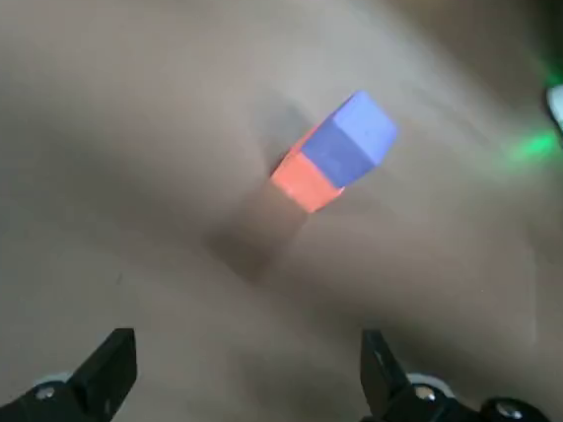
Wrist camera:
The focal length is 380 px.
i need the depth for the spot at pixel [125, 368]
Report lengths in cm. A rough figure will do. 13
between the spot at pixel [109, 171] and the spot at pixel [417, 341] which is further from camera spot at pixel [417, 341]
How far away does the spot at pixel [131, 271] sit from the point where this was shot (cm)? A rough figure will do. 33
How far does the spot at pixel [425, 52] lie from the point of view of this shot (cm)? A rough figure will do. 73
Let me know the depth of the spot at pixel [462, 188]. Report lengths in cm. A rough figure will do. 63
For the log: distance between the spot at pixel [417, 341] and the spot at pixel [131, 271] (cm)? A rough figure will do. 34
i need the depth for the spot at pixel [255, 323]
Report lengths in cm. A rough figure will do. 37
